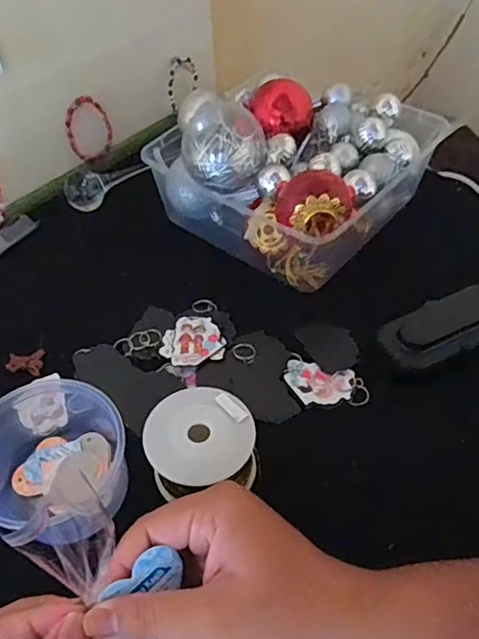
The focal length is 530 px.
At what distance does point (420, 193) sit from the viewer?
545 millimetres

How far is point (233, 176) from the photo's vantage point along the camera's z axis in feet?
1.435

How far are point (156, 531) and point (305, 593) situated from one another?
0.246 ft

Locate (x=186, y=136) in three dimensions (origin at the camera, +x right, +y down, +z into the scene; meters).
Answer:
(-0.043, -0.141, 0.442)

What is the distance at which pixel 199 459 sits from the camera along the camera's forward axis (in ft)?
0.997

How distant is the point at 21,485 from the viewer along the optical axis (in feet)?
1.113

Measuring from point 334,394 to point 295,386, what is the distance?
2.9cm

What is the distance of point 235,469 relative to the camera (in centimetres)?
30.0

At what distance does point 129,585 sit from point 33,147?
446mm

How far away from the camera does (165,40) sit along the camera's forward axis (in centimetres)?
59.1

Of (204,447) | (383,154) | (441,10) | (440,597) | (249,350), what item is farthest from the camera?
(441,10)

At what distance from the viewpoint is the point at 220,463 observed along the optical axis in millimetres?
302

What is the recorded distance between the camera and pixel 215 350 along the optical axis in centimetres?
40.7

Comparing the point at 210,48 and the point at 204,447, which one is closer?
the point at 204,447

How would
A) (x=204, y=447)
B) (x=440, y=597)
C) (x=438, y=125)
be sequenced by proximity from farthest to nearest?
1. (x=438, y=125)
2. (x=204, y=447)
3. (x=440, y=597)

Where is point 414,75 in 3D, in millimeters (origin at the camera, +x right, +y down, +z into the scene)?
(307, -424, 1035)

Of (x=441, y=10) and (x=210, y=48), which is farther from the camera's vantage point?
(x=441, y=10)

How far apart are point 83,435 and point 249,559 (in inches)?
7.00

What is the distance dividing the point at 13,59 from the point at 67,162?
4.09 inches

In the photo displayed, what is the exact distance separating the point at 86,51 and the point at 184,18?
116mm

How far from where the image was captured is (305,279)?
461 millimetres

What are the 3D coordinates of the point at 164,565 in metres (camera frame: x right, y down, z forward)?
(-0.036, 0.120, 0.245)
